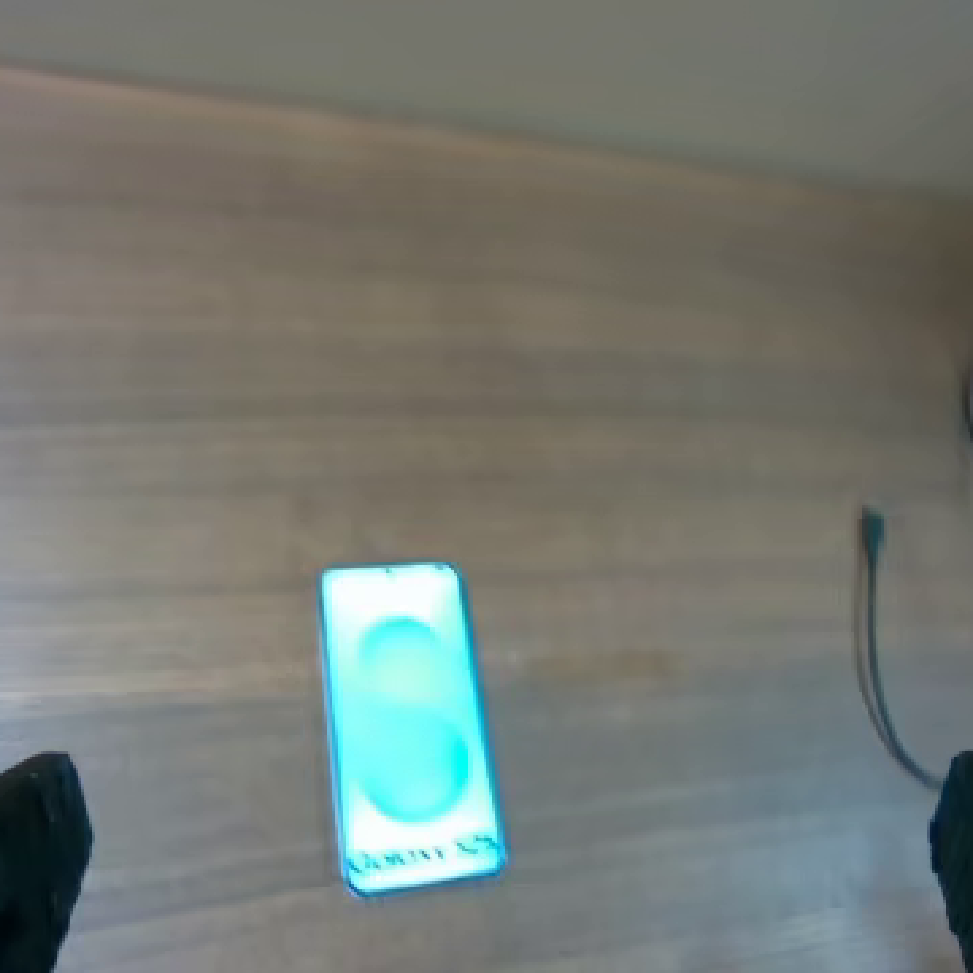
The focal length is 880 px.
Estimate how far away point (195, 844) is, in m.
0.355
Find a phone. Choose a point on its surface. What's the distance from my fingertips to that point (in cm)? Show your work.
Where the fingertips would meet: at (509, 798), depth ≈ 9.5 cm
Phone: at (412, 747), depth ≈ 39.7 cm
Forward = object depth − fingertip depth = 39.7 − 9.5 = 30.2 cm
Right of the fingertips ≈ -4.7 cm
Down from the fingertips ≈ 8.4 cm
Total distance = √(forward² + right² + down²) = √(30.2² + (-4.7)² + 8.4²) = 31.7 cm
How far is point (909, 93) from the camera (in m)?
0.642
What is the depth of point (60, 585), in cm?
38.5
